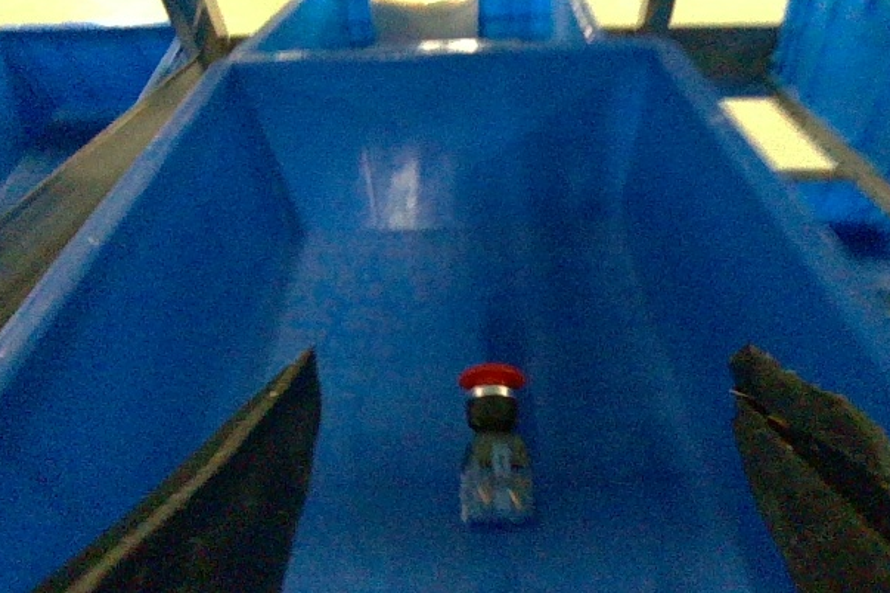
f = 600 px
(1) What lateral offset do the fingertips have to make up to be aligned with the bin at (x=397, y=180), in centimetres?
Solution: 6.9 cm left
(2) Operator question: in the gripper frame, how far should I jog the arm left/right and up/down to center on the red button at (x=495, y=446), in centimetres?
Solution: 0.8 cm right and 21.2 cm down
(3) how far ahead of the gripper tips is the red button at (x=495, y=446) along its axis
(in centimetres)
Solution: 17.3 cm
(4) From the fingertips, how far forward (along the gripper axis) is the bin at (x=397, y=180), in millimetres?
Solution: 416 mm
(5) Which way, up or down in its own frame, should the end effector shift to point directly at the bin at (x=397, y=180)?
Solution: down
